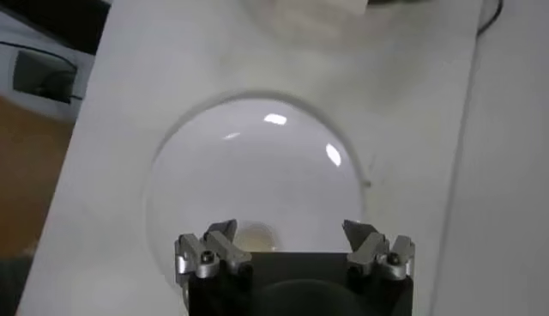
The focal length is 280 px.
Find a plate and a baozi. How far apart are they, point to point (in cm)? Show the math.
Plate: at (250, 162), depth ≈ 42.3 cm
Baozi: at (255, 237), depth ≈ 42.2 cm
Difference across the image ≈ 11.2 cm
Depth difference = 42.3 - 42.2 = 0.1 cm
Total distance = √(difference across the image² + depth difference²) = √(11.2² + 0.1²) = 11.2 cm
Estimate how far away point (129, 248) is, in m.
0.396
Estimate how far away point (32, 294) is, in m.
0.376
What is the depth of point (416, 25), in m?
0.480
